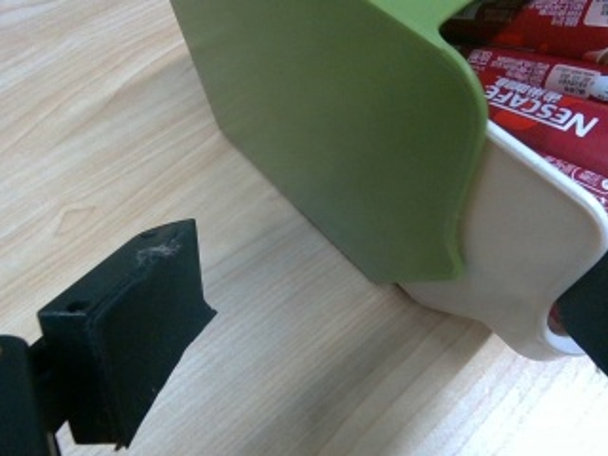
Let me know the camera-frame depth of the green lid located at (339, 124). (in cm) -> 11.6 centimetres
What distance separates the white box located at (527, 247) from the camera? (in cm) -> 8.1 centimetres
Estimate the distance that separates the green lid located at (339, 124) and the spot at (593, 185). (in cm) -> 8.2 centimetres
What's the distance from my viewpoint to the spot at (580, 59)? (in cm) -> 14.6 centimetres
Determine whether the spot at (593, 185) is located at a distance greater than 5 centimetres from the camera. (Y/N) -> Y
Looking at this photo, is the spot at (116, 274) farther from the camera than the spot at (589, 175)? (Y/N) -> N
